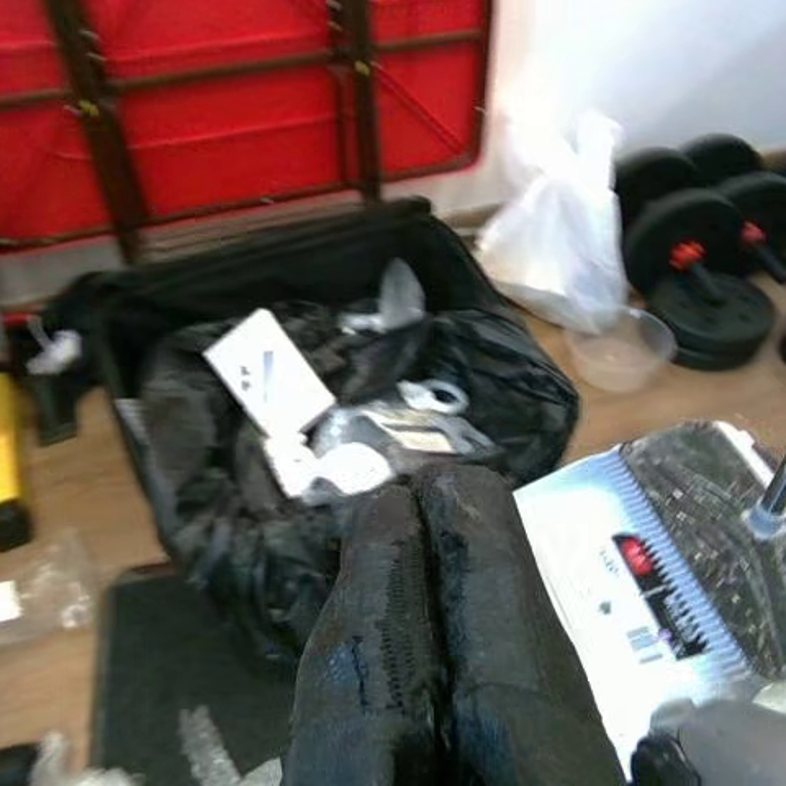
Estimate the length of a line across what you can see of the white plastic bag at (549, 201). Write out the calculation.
Real span ≈ 34.5 cm
Edge pixels: (546, 123), (554, 321)
Apparent span = √((554 − 546)² + (321 − 123)²) = 198 px
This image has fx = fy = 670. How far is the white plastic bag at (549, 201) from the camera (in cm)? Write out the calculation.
Depth = focal length × real span / apparent span = 670 × 34.5 / 198 = 116.7 cm
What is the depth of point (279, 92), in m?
1.021
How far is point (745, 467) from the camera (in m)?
0.566
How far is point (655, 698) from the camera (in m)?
0.514
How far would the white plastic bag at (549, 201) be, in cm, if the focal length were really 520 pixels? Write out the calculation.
Depth = focal length × real span / apparent span = 520 × 34.5 / 198 = 90.6 cm
